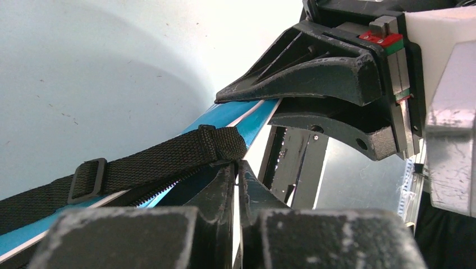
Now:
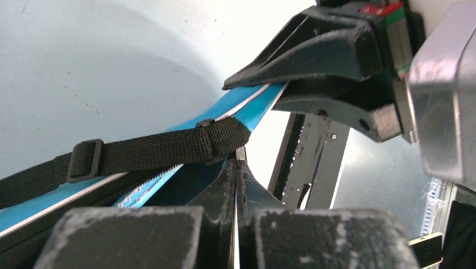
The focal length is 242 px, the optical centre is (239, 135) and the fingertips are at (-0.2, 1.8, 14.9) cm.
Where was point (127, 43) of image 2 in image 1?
[104, 48]
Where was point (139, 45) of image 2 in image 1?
[118, 50]
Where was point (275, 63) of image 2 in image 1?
[272, 81]
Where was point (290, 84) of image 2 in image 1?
[284, 99]
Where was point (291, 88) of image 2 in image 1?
[285, 103]
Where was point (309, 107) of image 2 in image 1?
[304, 123]
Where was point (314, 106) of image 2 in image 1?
[310, 123]
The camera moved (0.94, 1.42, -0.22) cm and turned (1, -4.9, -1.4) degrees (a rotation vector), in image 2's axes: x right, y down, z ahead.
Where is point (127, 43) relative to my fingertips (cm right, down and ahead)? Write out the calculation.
Same point in image 1: (104, 48)
Lens distortion: small
Corrected for the turn = (104, 48) rotated by (-1, 4.9, 1.4) degrees = (133, 53)
Disparity in y = 53 - 43 = 10 px
Pixels from centre = 53 - 135 = -82 px
Depth = (focal length · move down - pixels from centre · move ahead) / disparity = (242 · 1.42 - (-82) · (-0.22)) / 10 = (343.64 - 18.04) / 10 = 325.6 / 10 = 32.6 cm
Right of the camera ≈ -15.2 cm
Down from the camera ≈ -12.5 cm
Offset = (right, down, depth) - fingertips = (-15.2, -12.5, 32.6) - (-0.2, 1.8, 14.9) = (-15.0, -14.3, 17.7) cm
Between the fingers? no
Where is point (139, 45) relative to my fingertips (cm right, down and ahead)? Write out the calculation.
Same point in image 1: (118, 50)
Lens distortion: small
Corrected for the turn = (118, 50) rotated by (-1, 4.9, 1.4) degrees = (145, 55)
Disparity in y = 55 - 45 = 10 px
Pixels from centre = 55 - 135 = -80 px
Depth = (focal length · move down - pixels from centre · move ahead) / disparity = (242 · 1.42 - (-80) · (-0.22)) / 10 = (343.64 - 17.6) / 10 = 326.04 / 10 = 32.6 cm
Right of the camera = (x - centre x) · depth / focal length = (139 - 239) · 32.6 / 242 = -13.5 cm
Down from the camera = (y - centre y) · depth / focal length = (45 - 135) · 32.6 / 242 = -12.1 cm
Offset = (right, down, depth) - fingertips = (-13.5, -12.1, 32.6) - (-0.2, 1.8, 14.9) = (-13.3, -13.9, 17.7) cm
Between the fingers? no
